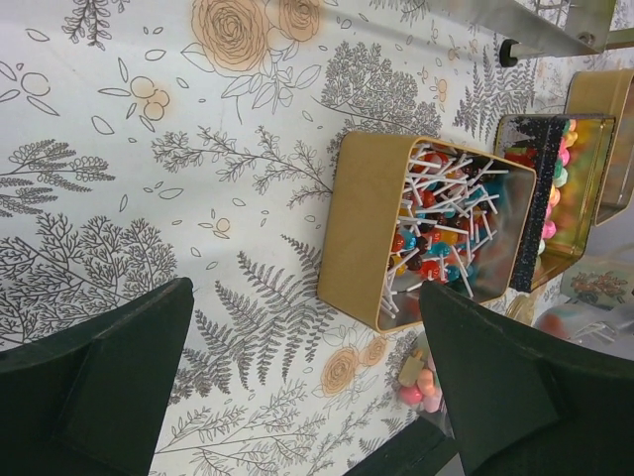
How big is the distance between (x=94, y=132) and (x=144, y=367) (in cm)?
9.6

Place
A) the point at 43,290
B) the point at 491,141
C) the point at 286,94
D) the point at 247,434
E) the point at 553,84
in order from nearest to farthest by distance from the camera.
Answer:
1. the point at 43,290
2. the point at 286,94
3. the point at 247,434
4. the point at 491,141
5. the point at 553,84

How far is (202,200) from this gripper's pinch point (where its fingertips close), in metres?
0.07

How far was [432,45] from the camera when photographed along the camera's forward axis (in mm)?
270

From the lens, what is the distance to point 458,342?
0.11 meters

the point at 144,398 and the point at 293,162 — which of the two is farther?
the point at 293,162

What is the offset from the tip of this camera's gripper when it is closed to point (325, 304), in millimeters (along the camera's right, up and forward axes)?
(12, -25, 115)

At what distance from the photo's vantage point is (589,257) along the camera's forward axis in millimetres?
637

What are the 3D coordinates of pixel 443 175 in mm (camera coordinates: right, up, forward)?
(99, 49, 285)

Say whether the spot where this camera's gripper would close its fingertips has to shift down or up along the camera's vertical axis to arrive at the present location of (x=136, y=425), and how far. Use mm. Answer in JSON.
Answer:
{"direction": "down", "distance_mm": 31}

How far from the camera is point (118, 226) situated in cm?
16.4

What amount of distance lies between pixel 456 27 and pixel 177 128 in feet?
0.75

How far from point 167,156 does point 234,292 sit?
0.08 m

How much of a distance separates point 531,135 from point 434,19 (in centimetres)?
14.9

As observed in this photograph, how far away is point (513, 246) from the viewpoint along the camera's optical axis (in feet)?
1.12

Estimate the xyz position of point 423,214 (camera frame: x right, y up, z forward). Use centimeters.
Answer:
(8.5, 2.0, 28.9)

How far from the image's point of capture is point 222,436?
234 mm

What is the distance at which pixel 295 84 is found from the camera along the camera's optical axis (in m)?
0.20

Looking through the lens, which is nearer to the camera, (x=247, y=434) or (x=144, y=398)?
(x=144, y=398)

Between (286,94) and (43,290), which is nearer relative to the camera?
(43,290)

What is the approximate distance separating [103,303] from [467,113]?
0.30 meters

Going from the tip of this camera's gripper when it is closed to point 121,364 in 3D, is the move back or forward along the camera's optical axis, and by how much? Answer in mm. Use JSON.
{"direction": "back", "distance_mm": 55}

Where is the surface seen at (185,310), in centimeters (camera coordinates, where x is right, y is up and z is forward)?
(-4.6, -2.6, 14.4)

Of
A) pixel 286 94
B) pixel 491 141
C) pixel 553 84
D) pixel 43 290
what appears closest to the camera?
pixel 43 290

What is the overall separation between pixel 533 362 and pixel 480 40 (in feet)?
1.03

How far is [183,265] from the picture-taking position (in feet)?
0.62

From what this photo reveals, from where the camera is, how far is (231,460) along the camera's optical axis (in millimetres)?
244
